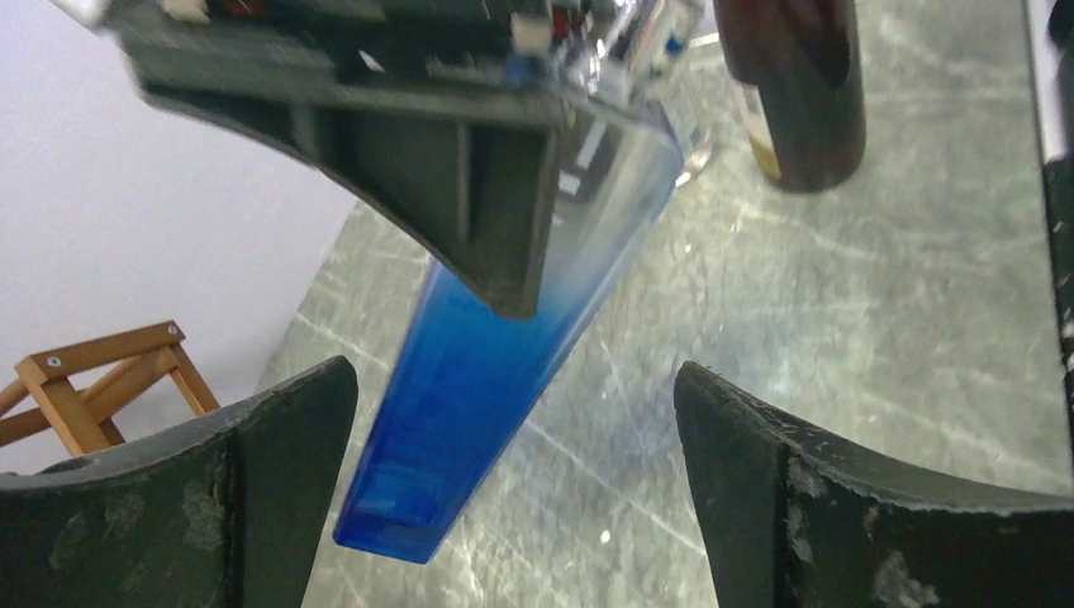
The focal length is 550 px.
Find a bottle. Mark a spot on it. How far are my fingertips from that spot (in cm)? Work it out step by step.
Where the fingertips would meet: pixel (513, 371), depth ~ 14.9 cm
Bottle: pixel (788, 38), depth ~ 30.8 cm
Forward = object depth - fingertip depth = 30.8 - 14.9 = 15.9 cm
Right of the fingertips ~ 15.0 cm
Down from the fingertips ~ -17.1 cm
Straight-line distance = sqrt(forward**2 + right**2 + down**2) = sqrt(15.9**2 + 15.0**2 + (-17.1)**2) = 27.8 cm
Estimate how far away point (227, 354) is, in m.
0.63
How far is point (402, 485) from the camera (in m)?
0.27
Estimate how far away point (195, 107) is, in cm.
12.6
